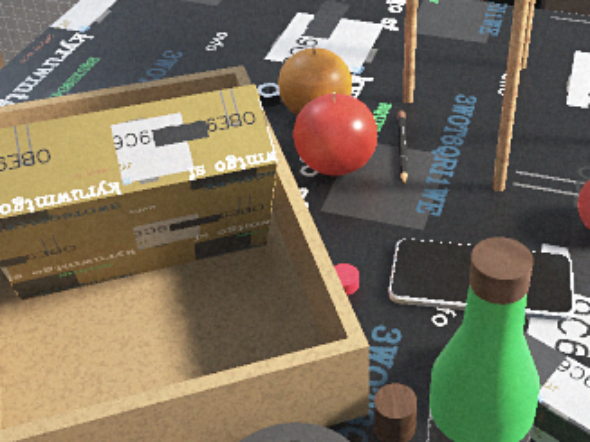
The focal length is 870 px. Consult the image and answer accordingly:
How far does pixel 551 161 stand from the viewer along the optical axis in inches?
33.20

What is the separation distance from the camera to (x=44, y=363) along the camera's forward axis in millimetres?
683

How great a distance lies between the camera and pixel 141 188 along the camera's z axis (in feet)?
1.981

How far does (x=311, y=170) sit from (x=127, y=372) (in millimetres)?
280

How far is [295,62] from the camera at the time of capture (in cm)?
87.8

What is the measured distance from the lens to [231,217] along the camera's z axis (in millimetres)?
690

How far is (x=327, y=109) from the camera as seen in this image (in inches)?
31.51

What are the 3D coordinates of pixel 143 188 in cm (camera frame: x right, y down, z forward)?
(-10.3, -2.3, 60.4)

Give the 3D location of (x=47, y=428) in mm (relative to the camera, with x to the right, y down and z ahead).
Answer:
(-149, 125, 550)

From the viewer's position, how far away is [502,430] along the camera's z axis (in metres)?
0.460

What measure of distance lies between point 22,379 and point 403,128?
0.432m

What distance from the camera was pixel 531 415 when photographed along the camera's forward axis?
1.536 feet

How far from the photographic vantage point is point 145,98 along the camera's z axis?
2.769 ft

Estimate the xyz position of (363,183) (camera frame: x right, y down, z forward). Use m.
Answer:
(0.066, -0.037, 0.832)
